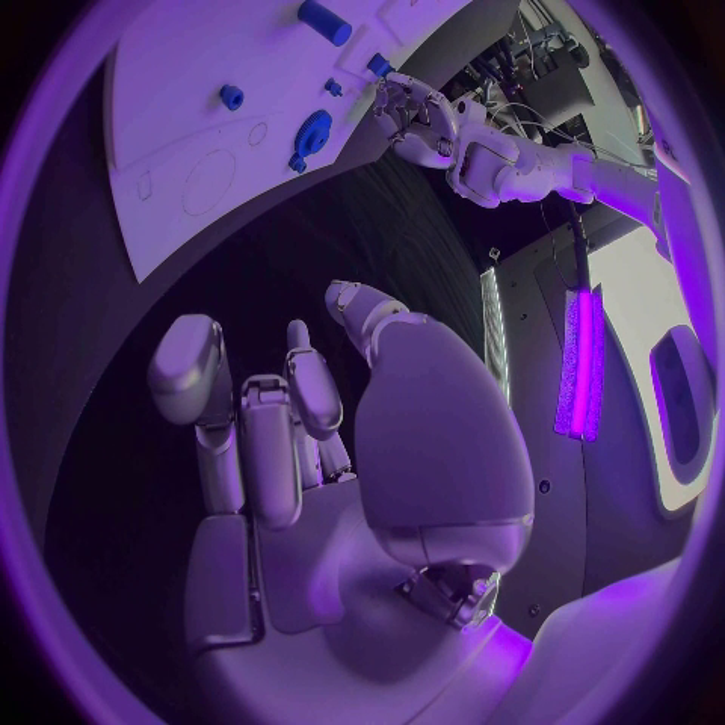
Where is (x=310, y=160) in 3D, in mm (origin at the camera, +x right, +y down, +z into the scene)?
(-81, -279, 282)

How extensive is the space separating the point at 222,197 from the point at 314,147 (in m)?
0.138

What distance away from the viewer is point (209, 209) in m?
0.166

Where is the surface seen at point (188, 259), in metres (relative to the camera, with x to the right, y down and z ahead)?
(-0.230, -0.112, 0.206)

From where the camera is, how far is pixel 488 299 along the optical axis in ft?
9.203

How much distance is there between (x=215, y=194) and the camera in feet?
0.519

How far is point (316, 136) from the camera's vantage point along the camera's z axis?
8.01 inches

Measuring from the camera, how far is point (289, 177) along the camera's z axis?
0.867 feet

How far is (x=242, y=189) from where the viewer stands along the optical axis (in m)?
0.194

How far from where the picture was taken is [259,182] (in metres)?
0.211

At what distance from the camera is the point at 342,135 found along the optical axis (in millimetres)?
280

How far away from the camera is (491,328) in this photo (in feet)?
8.407

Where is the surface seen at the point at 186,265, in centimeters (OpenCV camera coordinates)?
(-23.3, -10.6, 20.8)
